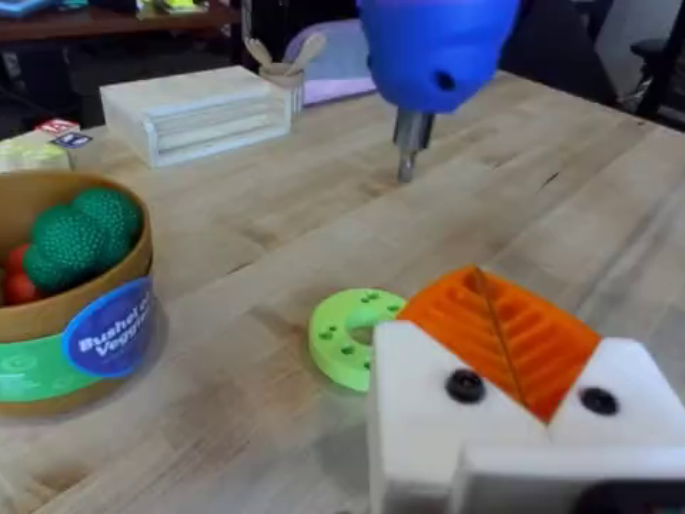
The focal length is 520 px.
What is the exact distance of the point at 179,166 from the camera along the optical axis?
568 mm

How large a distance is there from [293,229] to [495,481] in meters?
0.423

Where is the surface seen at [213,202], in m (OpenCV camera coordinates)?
(-0.128, -0.054, 0.517)

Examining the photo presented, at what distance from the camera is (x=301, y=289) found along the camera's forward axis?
0.427 metres

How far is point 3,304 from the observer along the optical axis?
0.313 metres

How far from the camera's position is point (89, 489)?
281 mm

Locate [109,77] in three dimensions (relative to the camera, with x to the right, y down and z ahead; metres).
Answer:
(-1.276, -0.980, 2.870)

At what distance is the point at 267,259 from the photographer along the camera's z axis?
0.455 m

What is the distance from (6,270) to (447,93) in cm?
31.9

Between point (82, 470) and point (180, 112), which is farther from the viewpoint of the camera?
point (180, 112)

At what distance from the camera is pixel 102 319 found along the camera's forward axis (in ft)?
0.917

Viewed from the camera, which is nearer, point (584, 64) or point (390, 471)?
point (390, 471)

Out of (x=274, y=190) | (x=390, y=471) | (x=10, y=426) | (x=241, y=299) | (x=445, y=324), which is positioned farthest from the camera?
(x=274, y=190)

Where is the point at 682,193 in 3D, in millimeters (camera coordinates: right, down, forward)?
(424, -79, 642)

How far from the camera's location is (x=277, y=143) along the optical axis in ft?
2.085

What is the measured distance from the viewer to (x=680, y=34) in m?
1.523

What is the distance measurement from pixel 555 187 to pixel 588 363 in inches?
21.56

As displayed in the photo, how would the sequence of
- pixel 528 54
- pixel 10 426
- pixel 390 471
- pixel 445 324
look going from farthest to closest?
pixel 528 54
pixel 10 426
pixel 445 324
pixel 390 471

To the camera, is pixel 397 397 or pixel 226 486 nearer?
pixel 397 397

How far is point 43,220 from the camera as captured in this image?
0.295 m

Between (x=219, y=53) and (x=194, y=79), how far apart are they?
296.1 cm

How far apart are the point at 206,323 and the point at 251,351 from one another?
4.4 centimetres

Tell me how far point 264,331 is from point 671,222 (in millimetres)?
482
